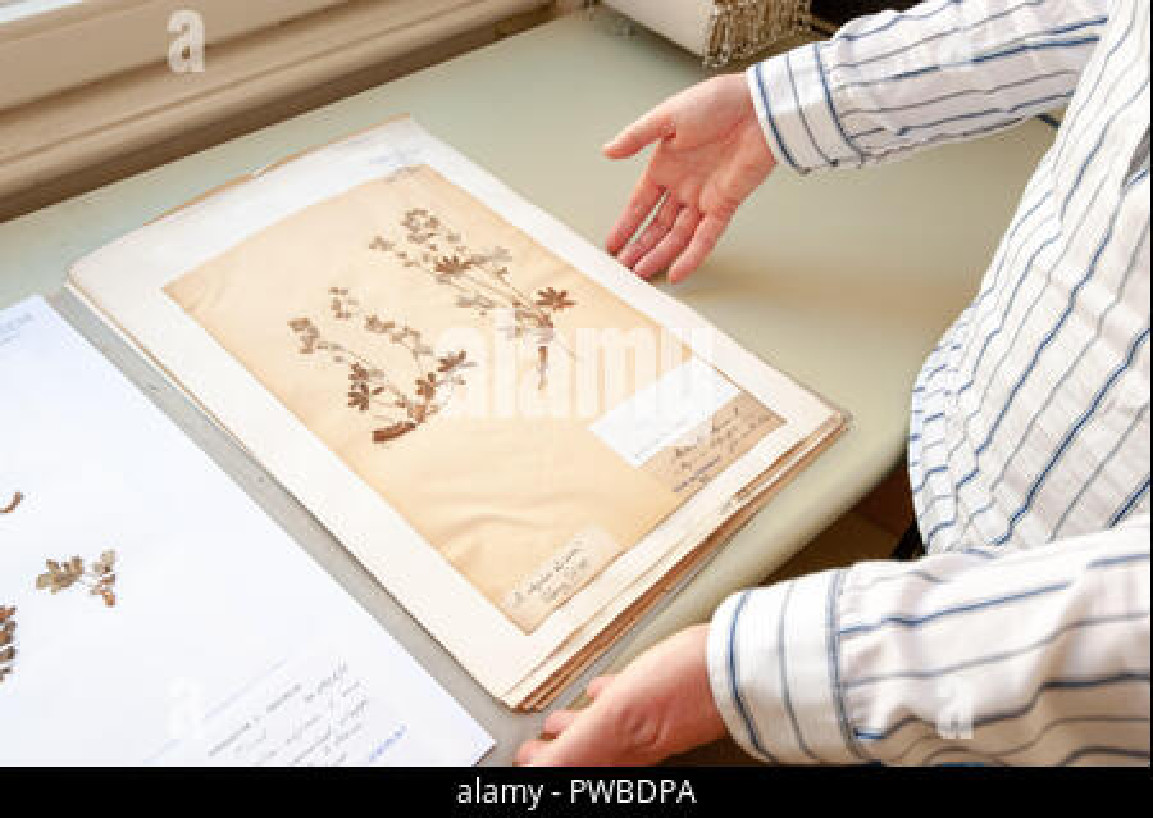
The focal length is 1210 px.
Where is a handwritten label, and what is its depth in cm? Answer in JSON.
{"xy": [301, 724], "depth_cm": 61.0}
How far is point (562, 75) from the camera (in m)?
1.012
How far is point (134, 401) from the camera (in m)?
0.719
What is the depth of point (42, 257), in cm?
79.9
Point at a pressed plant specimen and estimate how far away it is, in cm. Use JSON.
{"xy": [480, 280], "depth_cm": 80.4}
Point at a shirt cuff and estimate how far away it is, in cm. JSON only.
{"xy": [782, 673], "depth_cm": 62.0}
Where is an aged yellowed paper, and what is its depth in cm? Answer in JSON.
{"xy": [465, 380], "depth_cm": 74.7}
